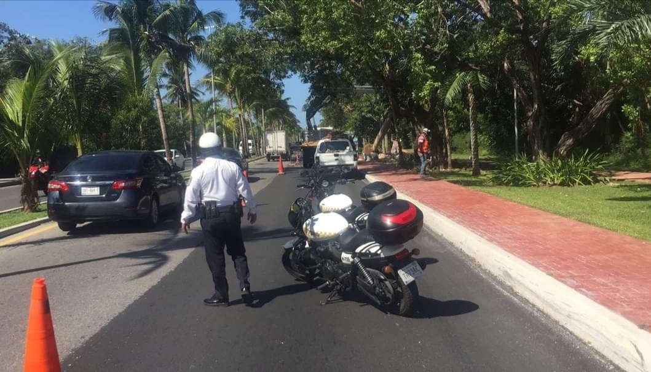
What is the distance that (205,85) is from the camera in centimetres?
5881

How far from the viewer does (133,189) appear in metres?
10.8

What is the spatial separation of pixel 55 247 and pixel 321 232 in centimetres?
584

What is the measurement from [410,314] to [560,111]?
2391cm

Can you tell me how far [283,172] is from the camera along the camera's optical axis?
3148cm

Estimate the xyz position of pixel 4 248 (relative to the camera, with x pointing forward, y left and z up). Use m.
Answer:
(9.80, 5.49, -1.08)

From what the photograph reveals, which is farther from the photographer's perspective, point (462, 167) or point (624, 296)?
point (462, 167)

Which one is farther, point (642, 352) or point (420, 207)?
point (420, 207)

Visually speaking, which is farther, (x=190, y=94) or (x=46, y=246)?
(x=190, y=94)

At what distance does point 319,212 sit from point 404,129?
4026cm

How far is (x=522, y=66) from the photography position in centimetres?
2306

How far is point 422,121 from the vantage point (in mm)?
28547

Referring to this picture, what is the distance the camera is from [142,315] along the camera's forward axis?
595cm

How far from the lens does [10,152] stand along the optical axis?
14.4 metres

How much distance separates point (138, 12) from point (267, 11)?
19.0 ft

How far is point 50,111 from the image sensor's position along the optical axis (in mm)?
14922

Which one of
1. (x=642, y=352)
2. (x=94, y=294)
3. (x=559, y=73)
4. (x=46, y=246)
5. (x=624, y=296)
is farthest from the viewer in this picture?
(x=559, y=73)

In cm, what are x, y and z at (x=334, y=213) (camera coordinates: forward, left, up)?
(662, -11, -32)

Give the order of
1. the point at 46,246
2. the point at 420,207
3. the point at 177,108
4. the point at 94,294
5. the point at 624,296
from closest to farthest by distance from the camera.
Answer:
the point at 624,296 → the point at 94,294 → the point at 46,246 → the point at 420,207 → the point at 177,108

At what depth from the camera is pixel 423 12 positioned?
57.9 ft

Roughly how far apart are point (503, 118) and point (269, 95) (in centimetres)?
1295

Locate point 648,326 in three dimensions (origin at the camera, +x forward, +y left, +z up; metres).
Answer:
(4.66, -2.62, -1.15)

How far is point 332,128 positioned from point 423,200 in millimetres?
54396
